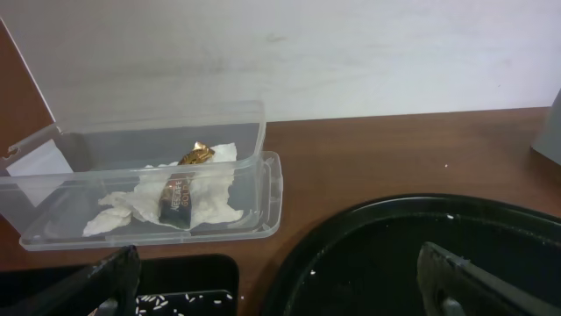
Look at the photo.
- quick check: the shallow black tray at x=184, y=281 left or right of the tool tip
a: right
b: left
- b
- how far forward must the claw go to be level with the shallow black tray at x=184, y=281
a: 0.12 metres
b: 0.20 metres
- a
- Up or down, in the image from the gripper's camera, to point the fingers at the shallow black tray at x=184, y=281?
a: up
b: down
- b
